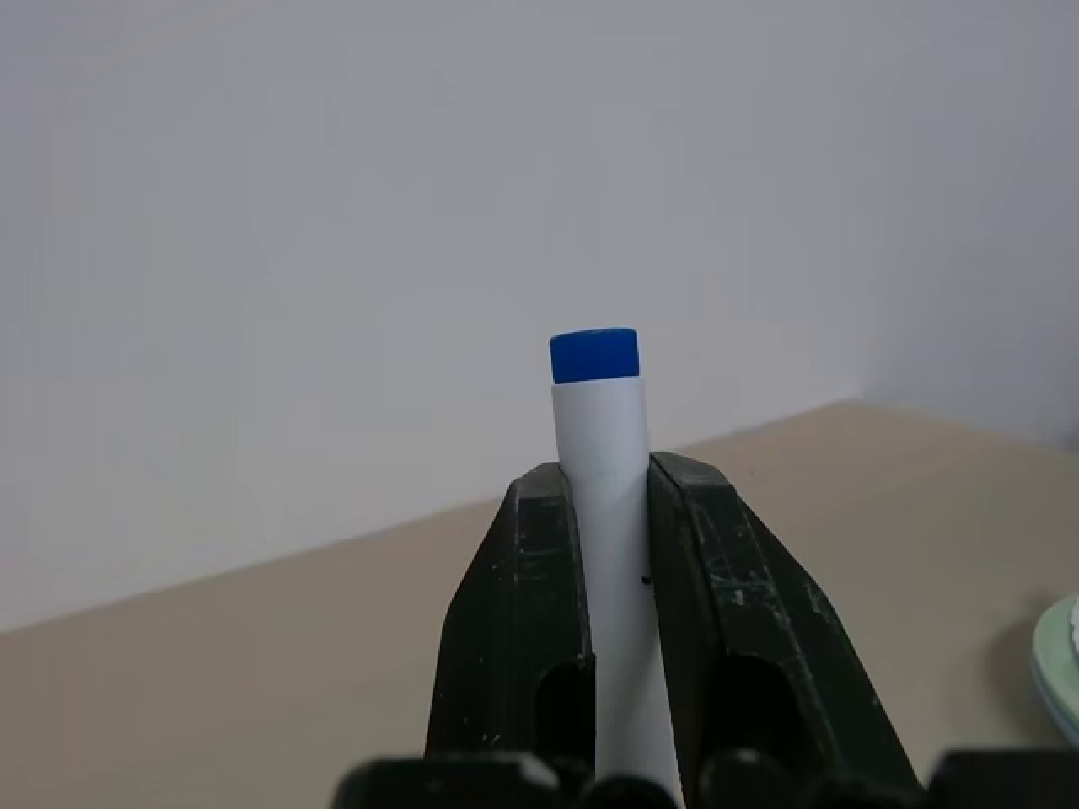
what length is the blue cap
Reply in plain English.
Taking its longest dimension, the blue cap measures about 1.2 cm.
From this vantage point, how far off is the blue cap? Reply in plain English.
Along the camera's viewing axis, the blue cap is 9.1 cm out.
